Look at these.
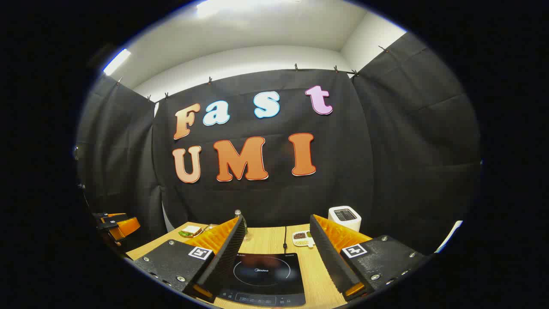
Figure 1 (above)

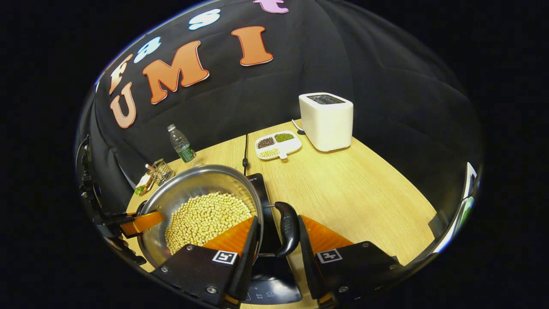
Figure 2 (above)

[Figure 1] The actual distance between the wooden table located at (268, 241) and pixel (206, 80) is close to 161.8 cm.
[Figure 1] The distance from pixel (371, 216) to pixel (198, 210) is 134.4 cm.
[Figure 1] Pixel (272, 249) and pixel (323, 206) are 47.3 cm apart.
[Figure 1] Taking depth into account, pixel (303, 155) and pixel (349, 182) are 38.9 cm apart.
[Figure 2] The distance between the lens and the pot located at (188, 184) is 23.4 cm.
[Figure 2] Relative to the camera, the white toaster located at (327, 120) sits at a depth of 31.0 cm.
